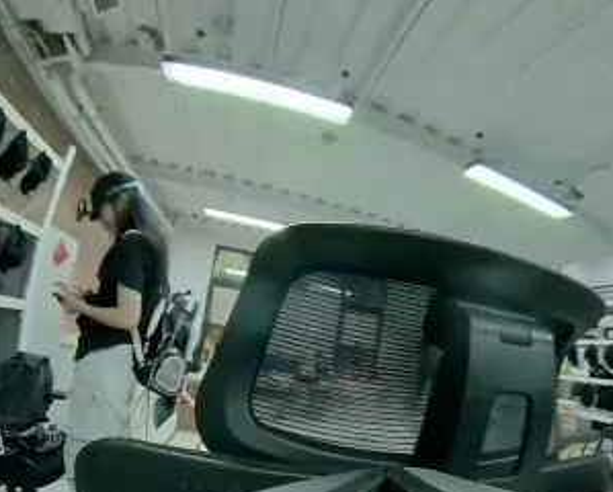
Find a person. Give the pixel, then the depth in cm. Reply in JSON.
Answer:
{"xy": [109, 329], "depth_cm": 109.1}

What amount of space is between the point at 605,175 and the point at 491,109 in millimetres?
1392

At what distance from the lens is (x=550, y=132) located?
6.600ft

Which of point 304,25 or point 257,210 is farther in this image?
point 257,210

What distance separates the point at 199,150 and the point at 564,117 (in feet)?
12.13

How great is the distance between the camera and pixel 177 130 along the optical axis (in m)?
3.41

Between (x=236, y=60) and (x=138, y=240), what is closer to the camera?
(x=138, y=240)

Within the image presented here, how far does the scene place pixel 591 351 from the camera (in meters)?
2.30

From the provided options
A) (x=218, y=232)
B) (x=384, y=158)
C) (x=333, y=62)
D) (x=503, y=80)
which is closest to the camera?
(x=503, y=80)

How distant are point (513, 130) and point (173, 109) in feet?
10.24

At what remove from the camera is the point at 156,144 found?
3.77 meters

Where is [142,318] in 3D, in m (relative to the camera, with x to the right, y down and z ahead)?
(-0.638, 0.255, 1.158)

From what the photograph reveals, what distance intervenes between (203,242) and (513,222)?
4.86m

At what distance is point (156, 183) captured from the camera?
4372 mm

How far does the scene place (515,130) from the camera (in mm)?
2157

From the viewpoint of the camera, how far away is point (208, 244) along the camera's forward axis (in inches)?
215.62

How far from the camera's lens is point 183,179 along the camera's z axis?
4.27 m

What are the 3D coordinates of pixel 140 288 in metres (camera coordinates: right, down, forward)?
(-0.603, 0.132, 1.105)
